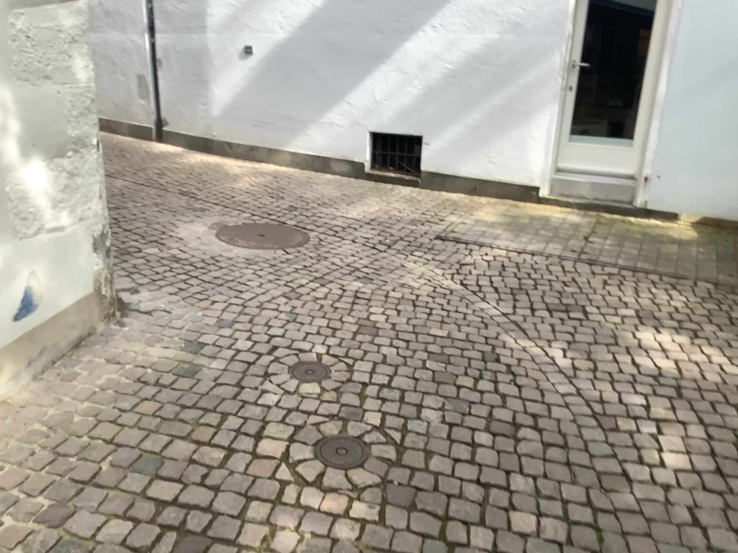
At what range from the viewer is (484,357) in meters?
3.13

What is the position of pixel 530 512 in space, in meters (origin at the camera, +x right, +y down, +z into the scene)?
(0.56, 0.79, 2.04)

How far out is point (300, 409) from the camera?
8.31 ft

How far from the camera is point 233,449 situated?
225 cm

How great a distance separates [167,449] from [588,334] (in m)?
2.35

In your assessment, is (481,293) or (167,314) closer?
(167,314)

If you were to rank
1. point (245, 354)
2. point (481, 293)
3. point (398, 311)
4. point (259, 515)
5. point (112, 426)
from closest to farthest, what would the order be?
point (259, 515)
point (112, 426)
point (245, 354)
point (398, 311)
point (481, 293)

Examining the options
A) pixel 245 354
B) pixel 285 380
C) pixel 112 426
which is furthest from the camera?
pixel 245 354

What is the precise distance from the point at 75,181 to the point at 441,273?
2.45m

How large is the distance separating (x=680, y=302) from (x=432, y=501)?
2.64m

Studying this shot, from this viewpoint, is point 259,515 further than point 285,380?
No

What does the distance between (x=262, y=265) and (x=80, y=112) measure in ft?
5.70

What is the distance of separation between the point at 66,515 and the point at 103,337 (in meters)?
1.24

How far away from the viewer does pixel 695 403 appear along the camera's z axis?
278 cm

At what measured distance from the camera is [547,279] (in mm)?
4238

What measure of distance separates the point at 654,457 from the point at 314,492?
52.8 inches

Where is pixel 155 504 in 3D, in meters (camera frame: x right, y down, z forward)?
(-0.66, 0.73, 1.96)

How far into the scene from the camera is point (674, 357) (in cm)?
319

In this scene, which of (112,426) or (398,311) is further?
(398,311)

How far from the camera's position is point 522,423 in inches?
101

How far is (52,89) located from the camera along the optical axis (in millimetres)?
2490

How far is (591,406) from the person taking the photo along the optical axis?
272cm

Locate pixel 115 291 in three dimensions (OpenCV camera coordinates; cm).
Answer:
(-140, 8, 347)
